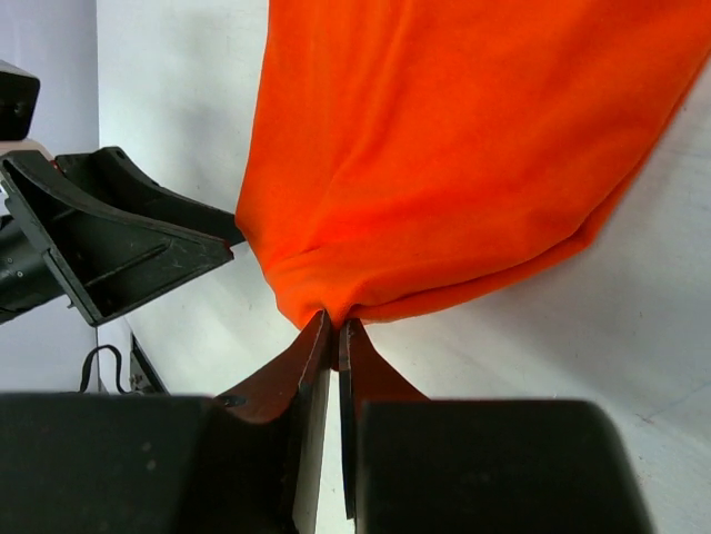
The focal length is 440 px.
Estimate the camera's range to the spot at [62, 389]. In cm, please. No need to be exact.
~79 cm.

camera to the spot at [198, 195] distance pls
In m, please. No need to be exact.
~0.39 m.

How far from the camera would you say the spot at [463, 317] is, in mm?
~195 mm.

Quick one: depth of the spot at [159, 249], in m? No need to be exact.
~0.25 m.

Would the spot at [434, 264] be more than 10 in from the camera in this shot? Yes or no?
No.

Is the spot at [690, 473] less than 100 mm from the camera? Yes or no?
No.

